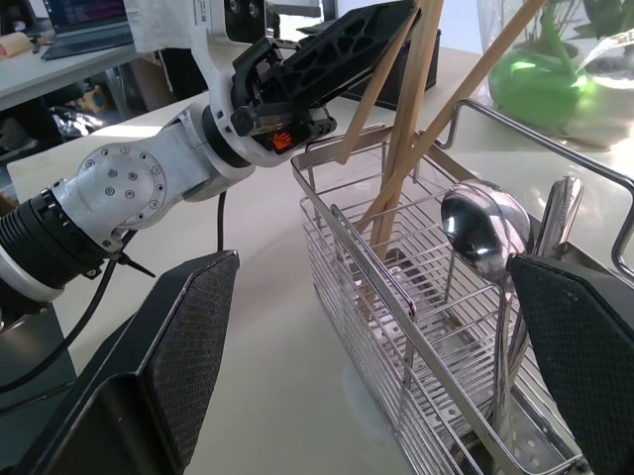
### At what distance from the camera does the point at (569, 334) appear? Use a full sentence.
The distance from the camera to the point at (569, 334) is 7.5 cm.

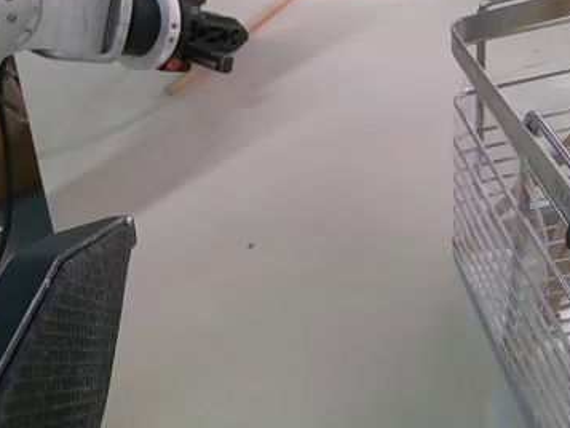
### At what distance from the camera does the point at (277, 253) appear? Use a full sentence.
The distance from the camera to the point at (277, 253) is 35.9 cm.

